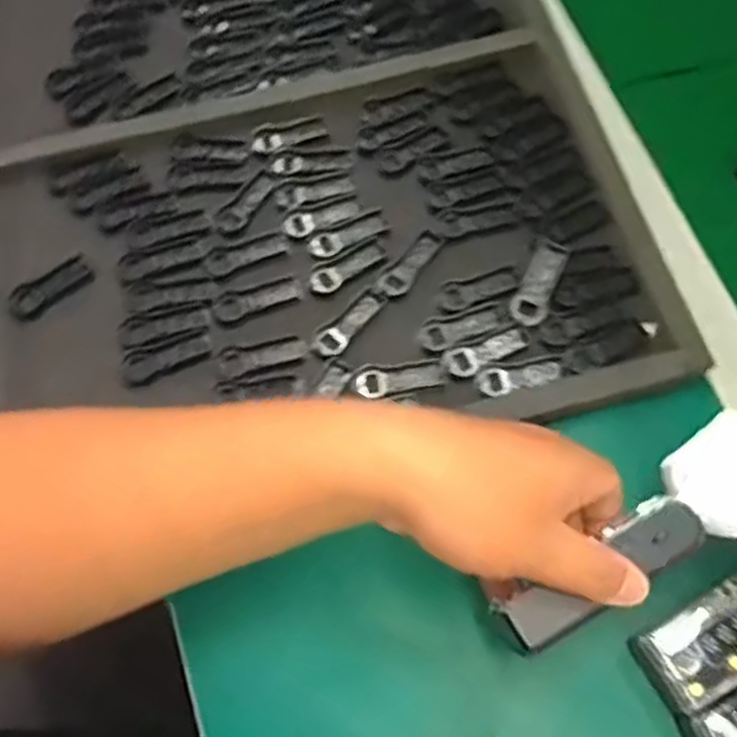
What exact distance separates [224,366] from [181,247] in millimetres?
92

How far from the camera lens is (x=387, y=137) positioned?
0.546 m

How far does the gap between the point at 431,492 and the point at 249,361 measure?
7.46 inches

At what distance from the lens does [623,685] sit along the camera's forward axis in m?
0.413

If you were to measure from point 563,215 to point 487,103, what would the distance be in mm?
105

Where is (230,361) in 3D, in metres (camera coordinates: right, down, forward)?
(-0.085, -0.004, 0.485)

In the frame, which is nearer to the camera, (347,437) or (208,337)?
(347,437)

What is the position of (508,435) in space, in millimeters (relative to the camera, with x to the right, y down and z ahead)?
(62, 29, 344)

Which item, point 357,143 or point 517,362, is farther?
point 357,143

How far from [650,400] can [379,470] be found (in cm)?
20.7

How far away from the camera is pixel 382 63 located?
572 millimetres

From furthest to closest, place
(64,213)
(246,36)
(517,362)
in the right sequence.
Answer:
1. (246,36)
2. (64,213)
3. (517,362)

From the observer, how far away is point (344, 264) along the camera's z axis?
50.8 centimetres

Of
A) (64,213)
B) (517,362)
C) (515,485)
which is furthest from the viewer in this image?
(64,213)

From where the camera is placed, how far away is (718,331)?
0.504 meters

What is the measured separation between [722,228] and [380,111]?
0.282 metres

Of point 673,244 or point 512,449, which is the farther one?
point 673,244

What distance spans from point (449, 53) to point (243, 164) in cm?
17.1

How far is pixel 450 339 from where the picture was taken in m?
0.482

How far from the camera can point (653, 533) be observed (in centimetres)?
36.7

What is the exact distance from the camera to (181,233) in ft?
1.711

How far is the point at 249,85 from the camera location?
0.564m

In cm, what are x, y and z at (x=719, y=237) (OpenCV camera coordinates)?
(27.5, -10.3, 60.4)
